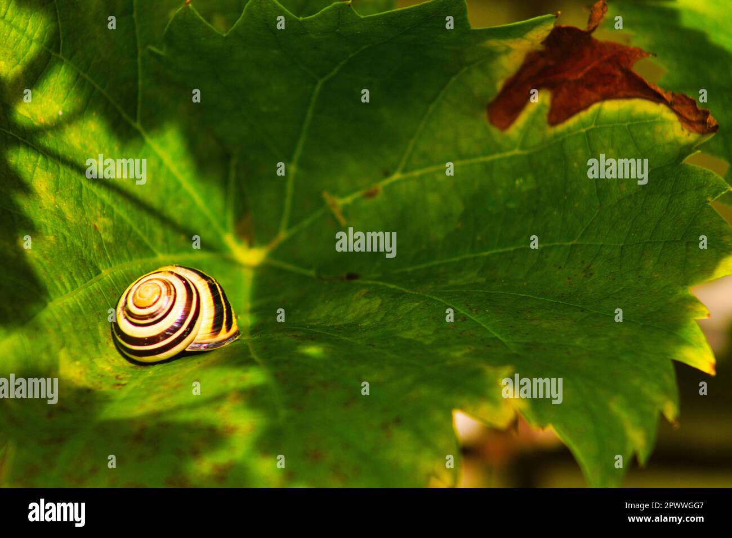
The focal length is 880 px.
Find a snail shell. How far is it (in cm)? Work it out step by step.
Position in the image: (172, 314)
Endpoints: (112, 325), (231, 306)
Span in the image = sqrt((231 - 112)^2 + (325 - 306)^2) = 121 px
Real span ≈ 2.0 cm
Depth = focal length * real span / span in the image = 880 * 2.0 / 121 = 14.5 cm
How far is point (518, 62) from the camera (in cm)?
15.2
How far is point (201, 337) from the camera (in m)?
0.146
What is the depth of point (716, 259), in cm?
13.2
